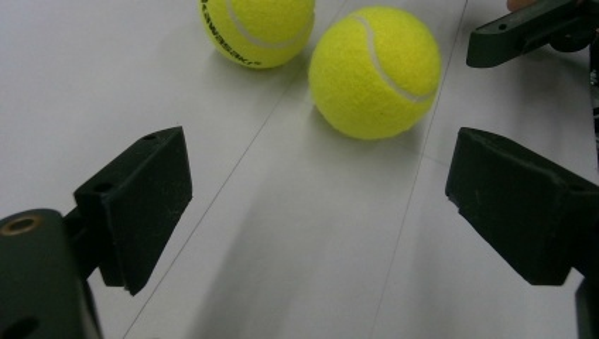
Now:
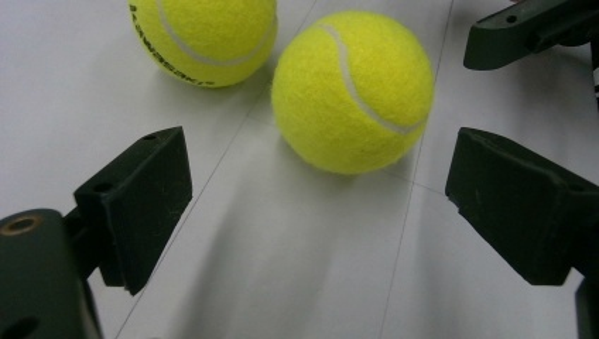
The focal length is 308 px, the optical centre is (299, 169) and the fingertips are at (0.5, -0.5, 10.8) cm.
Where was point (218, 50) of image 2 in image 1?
[268, 34]
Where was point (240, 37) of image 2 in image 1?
[287, 25]
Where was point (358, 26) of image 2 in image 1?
[382, 16]
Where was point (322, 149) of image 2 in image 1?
[350, 111]
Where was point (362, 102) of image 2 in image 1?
[383, 73]
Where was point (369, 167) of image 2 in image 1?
[386, 130]
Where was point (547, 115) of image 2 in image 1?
[545, 113]
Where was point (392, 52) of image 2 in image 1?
[408, 36]
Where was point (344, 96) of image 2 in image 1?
[370, 68]
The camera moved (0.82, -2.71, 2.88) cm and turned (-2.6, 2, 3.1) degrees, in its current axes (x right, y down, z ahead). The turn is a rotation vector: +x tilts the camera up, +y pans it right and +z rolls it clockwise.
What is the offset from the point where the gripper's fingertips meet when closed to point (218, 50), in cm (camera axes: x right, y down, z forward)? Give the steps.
Same point in image 1: (268, 34)
Lens distortion: small
Corrected for the turn = (268, 34) rotated by (2.6, -2, -3.1) degrees = (248, 19)
Shift in y = 19 - 50 = -31 px
Pixels from centre = 19 - 169 = -150 px
Depth = (focal length * move down - pixels from centre * move ahead) / shift = (308 * (-2.71) - (-150) * 2.88) / (-31) = (-834.68 - (-432)) / (-31) = -402.68 / (-31) = 13.0 cm
Right of the camera = (x - centre x) * depth / focal length = (218 - 299) * 13.0 / 308 = -3.4 cm
Down from the camera = (y - centre y) * depth / focal length = (50 - 169) * 13.0 / 308 = -5.0 cm
Offset = (right, down, depth) - fingertips = (-3.4, -5.0, 13.0) - (0.5, -0.5, 10.8) = (-3.9, -4.5, 2.2) cm
Between the fingers? no
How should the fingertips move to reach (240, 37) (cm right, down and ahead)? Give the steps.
Same point in image 1: (287, 25)
Lens distortion: small
Corrected for the turn = (287, 25) rotated by (2.6, -2, -3.1) degrees = (267, 8)
Shift in y = 8 - 37 = -29 px
Pixels from centre = 8 - 169 = -161 px
Depth = (focal length * move down - pixels from centre * move ahead) / shift = (308 * (-2.71) - (-161) * 2.88) / (-29) = (-834.68 - (-463.68)) / (-29) = -371 / (-29) = 12.8 cm
Right of the camera = (x - centre x) * depth / focal length = (240 - 299) * 12.8 / 308 = -2.5 cm
Down from the camera = (y - centre y) * depth / focal length = (37 - 169) * 12.8 / 308 = -5.5 cm
Offset = (right, down, depth) - fingertips = (-2.5, -5.5, 12.8) - (0.5, -0.5, 10.8) = (-3.0, -5.0, 2.0) cm
Between the fingers? no
